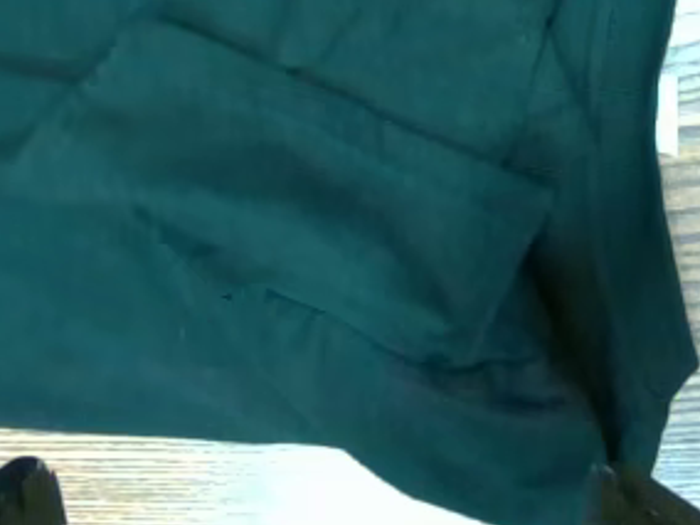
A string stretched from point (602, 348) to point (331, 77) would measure 5.2 inches.
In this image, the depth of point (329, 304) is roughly 11.8 inches.
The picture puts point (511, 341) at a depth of 11.0 inches.
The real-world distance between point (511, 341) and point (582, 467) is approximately 2.0 inches.
